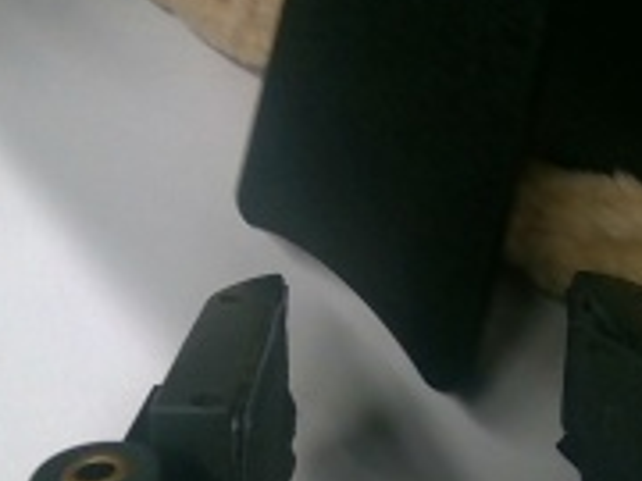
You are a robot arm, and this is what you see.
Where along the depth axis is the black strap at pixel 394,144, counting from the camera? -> 0.103 m.
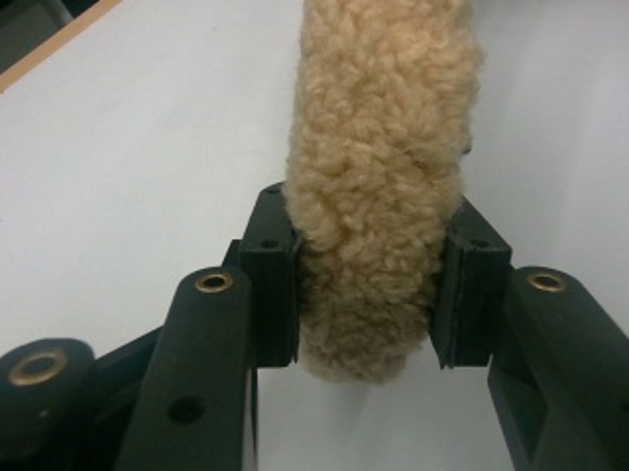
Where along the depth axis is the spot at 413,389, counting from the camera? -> 0.146 m.
